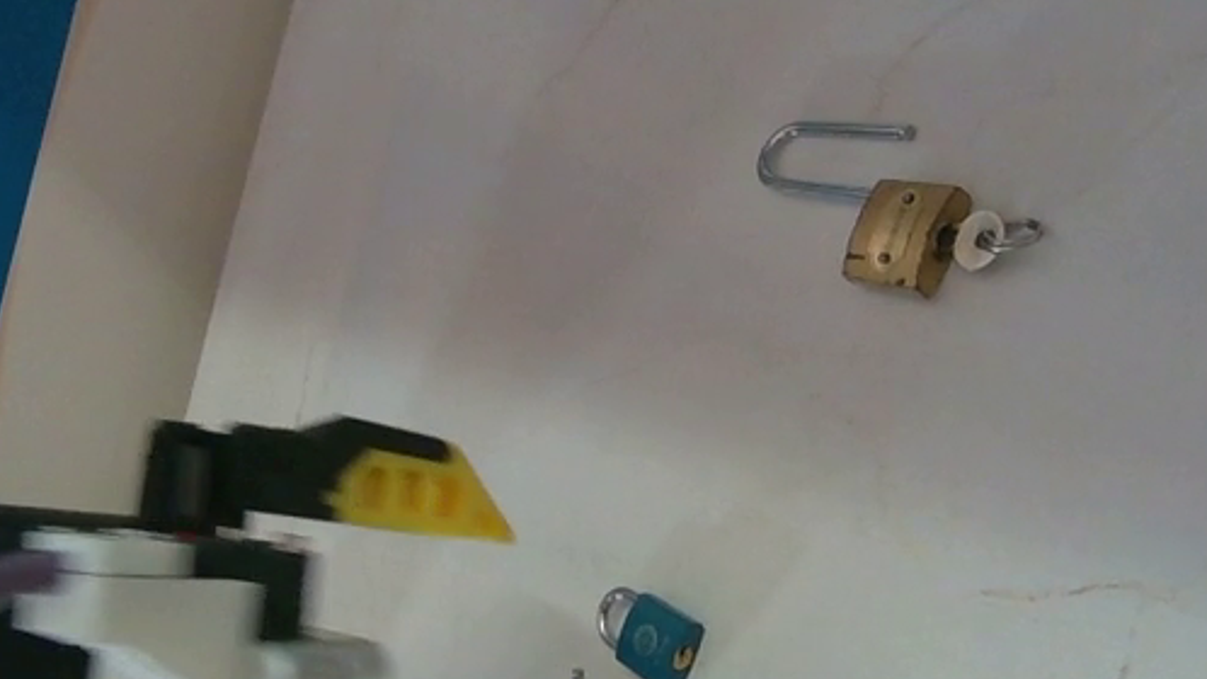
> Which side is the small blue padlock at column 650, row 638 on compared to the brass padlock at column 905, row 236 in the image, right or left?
Left.
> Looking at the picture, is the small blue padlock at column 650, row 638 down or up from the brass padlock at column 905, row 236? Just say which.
Down.
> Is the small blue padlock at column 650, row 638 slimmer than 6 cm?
Yes.
